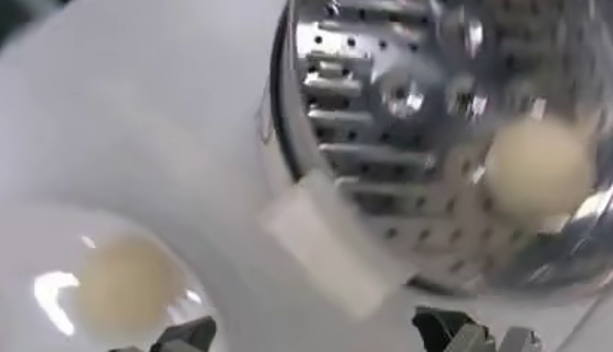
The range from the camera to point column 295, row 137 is 30.7 cm.
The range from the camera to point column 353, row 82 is 35.9 cm.
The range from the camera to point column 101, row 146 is 45.6 cm.
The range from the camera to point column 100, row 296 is 42.6 cm.
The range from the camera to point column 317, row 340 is 47.5 cm.
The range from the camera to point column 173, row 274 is 43.5 cm.
